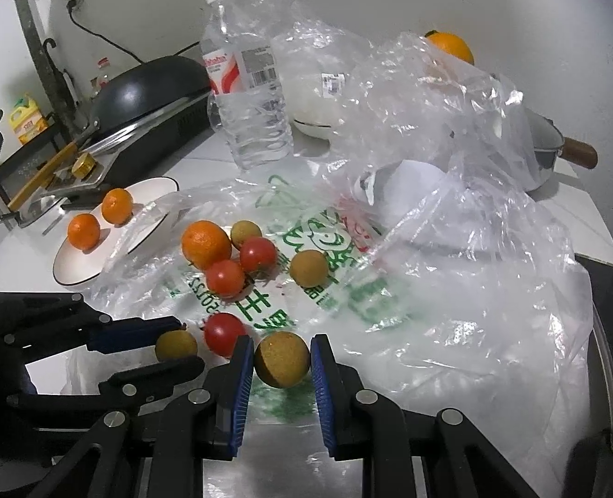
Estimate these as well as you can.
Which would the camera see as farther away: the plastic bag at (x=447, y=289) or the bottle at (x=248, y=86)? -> The bottle.
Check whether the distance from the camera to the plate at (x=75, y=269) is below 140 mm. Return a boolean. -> False
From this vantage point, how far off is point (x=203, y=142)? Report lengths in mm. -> 469 mm.
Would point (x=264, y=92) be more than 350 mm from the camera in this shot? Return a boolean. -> False
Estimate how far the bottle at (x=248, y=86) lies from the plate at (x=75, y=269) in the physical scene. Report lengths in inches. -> 10.7 in.
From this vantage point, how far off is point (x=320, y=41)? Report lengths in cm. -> 28.0 cm.
